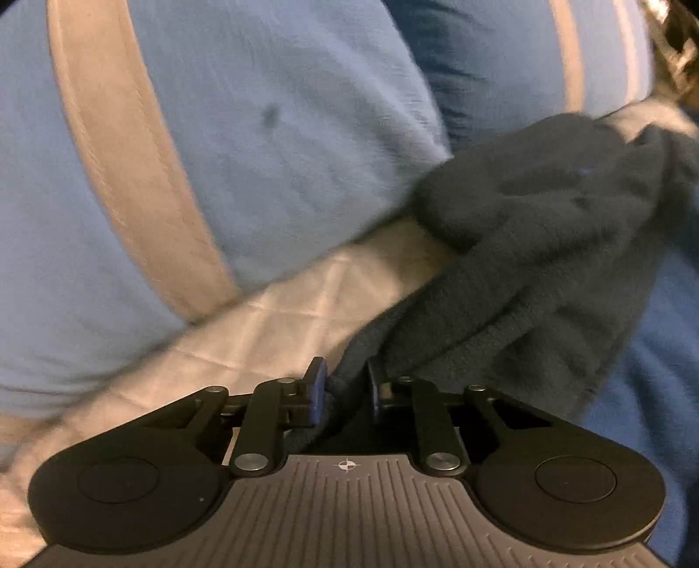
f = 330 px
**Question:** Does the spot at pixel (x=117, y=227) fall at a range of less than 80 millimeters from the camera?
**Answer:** Nope

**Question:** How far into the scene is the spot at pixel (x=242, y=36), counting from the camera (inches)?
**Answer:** Depth: 5.8 inches.

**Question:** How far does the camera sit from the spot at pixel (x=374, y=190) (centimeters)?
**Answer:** Approximately 23.4 centimeters.

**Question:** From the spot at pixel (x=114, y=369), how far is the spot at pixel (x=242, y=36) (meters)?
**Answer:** My estimate is 0.248 meters.

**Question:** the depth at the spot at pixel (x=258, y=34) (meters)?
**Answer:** Roughly 0.152 meters.

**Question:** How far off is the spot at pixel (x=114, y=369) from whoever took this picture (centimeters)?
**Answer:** 19.5 centimeters, roughly.

